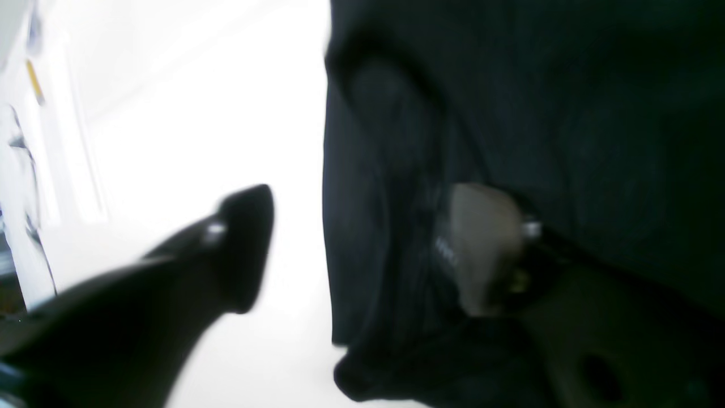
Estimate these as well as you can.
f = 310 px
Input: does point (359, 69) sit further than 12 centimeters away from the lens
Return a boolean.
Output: true
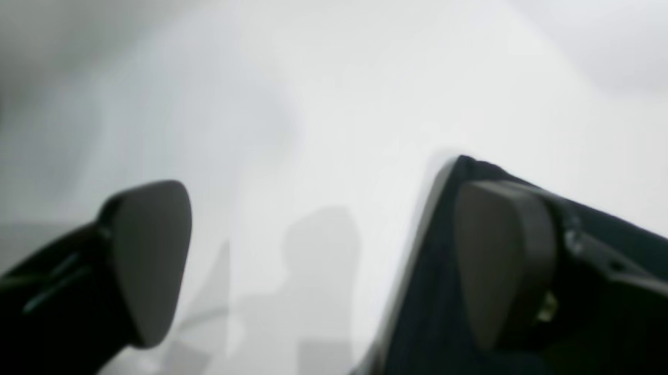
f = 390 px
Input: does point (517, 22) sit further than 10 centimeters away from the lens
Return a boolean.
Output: true
